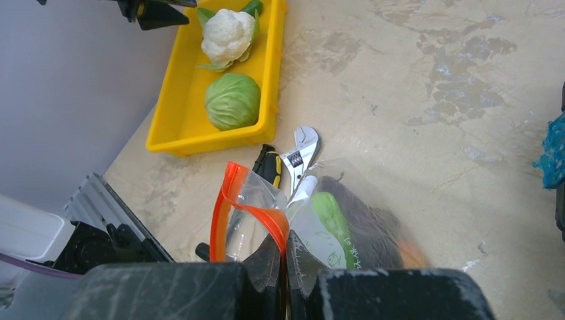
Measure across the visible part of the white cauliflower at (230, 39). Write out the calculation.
Physical size ≈ 9.1 cm
Opposite edges: (203, 35), (250, 42)
Size in pixels = sqrt((250 - 203)^2 + (42 - 35)^2) = 48 px
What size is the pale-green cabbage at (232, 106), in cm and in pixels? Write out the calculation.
Physical size ≈ 9.2 cm
Opposite edges: (232, 73), (232, 129)
Size in pixels = 129 - 73 = 56 px
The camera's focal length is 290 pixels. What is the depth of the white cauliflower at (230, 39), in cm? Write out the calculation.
Distance = focal length * physical size / size in pixels = 290 * 9.1 / 48 = 55.0 cm
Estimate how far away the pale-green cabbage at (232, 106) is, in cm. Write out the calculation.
Distance = focal length * physical size / size in pixels = 290 * 9.2 / 56 = 47.6 cm
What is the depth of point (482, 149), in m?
0.348
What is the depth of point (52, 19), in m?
0.497
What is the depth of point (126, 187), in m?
0.599
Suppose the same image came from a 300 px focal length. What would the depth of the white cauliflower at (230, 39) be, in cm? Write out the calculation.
Distance = focal length * physical size / size in pixels = 300 * 9.1 / 48 = 56.9 cm
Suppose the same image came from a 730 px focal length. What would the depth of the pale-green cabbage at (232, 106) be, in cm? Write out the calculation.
Distance = focal length * physical size / size in pixels = 730 * 9.2 / 56 = 119.9 cm
